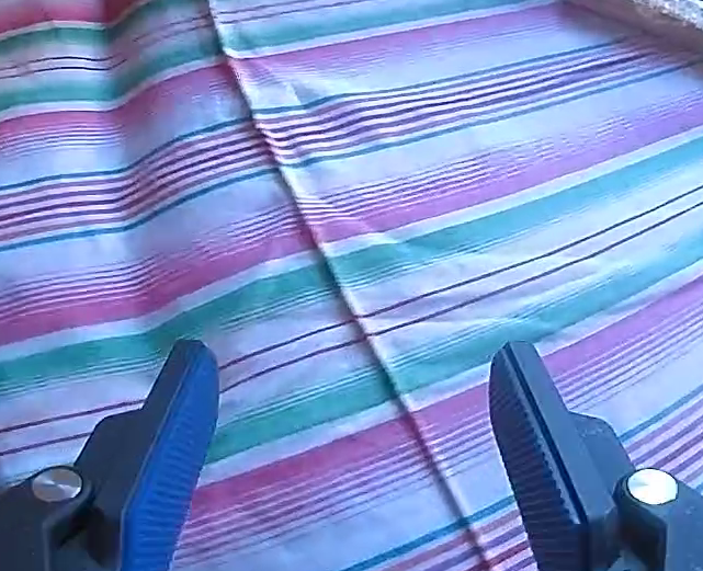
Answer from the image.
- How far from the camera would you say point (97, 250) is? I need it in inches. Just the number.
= 9.4
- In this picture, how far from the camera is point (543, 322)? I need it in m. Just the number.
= 0.235
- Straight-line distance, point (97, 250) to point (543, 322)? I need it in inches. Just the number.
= 6.5
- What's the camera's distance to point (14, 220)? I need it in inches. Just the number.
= 9.3
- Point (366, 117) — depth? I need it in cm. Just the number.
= 27.8
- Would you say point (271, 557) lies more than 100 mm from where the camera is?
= yes
